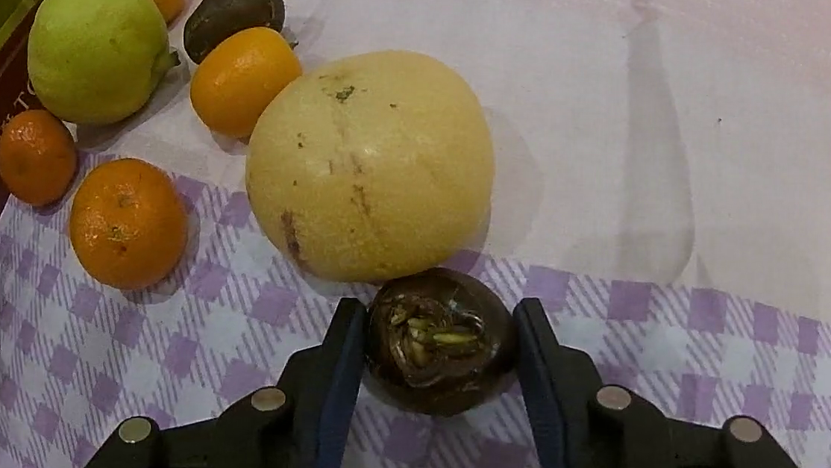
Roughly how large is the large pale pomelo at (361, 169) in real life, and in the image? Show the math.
Physical size ≈ 6.0 cm
Endpoints: (249, 198), (490, 138)
Size in pixels = sqrt((490 - 249)^2 + (198 - 138)^2) = 248 px
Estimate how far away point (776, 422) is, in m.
0.101
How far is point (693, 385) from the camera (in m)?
0.107
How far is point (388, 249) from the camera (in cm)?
10.1
